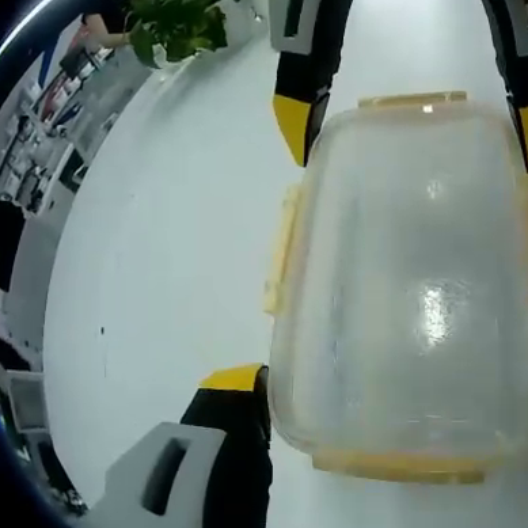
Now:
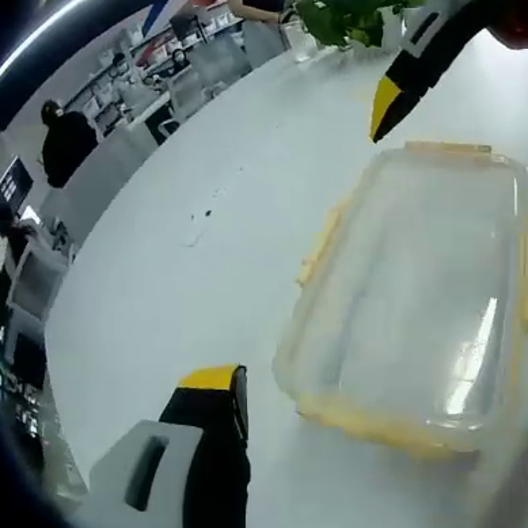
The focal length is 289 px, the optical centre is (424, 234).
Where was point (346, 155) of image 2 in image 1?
[178, 238]
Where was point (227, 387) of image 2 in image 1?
on the gripper
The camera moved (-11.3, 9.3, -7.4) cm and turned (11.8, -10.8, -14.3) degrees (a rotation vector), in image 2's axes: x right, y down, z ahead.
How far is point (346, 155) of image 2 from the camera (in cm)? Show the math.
Same point in image 1: (178, 238)
Lens distortion: too large to triangulate
Depth ≈ 33.6 cm
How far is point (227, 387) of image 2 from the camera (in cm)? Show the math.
Same point in image 1: it moves with the camera, so can't triangulate
Depth ≈ 7.5 cm
